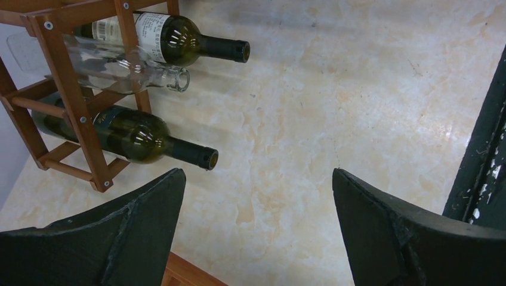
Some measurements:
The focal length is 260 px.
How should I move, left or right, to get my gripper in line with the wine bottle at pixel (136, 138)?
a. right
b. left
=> b
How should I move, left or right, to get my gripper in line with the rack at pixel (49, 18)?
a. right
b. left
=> b
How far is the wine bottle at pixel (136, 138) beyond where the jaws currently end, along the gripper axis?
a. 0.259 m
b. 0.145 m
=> b
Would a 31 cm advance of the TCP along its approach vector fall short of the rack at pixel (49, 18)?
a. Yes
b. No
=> b
